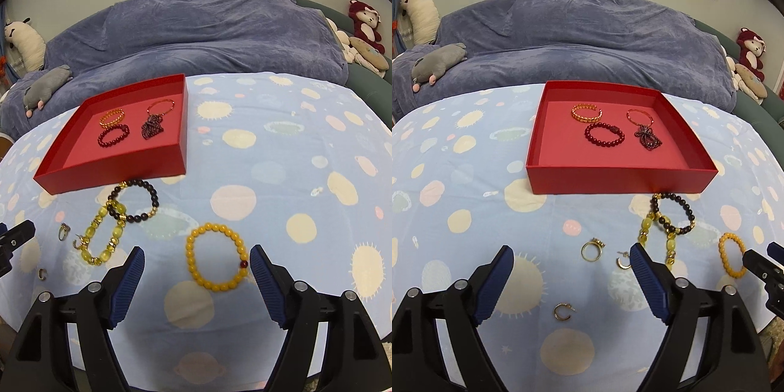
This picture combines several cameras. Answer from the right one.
Question: How far apart, point to point, are point 569,354 and the gold cuff at 587,112?
Answer: Around 367 mm.

Question: Kindly provide the distance between the grey plush toy at 438,63 and the blue throw at 585,48.
Answer: Around 851 mm.

Question: Of the blue throw at 585,48 and point 438,127, which is a longer way from the camera?
Answer: The blue throw at 585,48.

Question: Give me the range from the camera to the gold cuff at 587,112.
Answer: Around 329 mm.

Question: Point 438,127 from point 597,104, distance?
Answer: Around 354 mm.

Question: distance camera the grey plush toy at 438,63
Answer: Around 561 mm.

